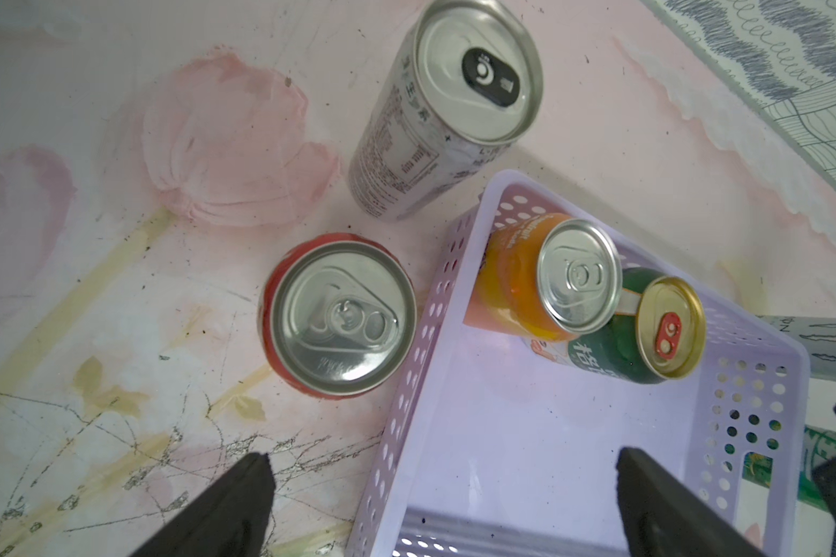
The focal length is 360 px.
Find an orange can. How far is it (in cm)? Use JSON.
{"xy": [548, 283], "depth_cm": 17.5}
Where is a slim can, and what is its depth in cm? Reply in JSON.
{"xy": [337, 314], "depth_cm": 13.8}
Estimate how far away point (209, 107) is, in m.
0.226
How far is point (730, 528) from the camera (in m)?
0.068
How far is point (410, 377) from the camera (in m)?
0.233
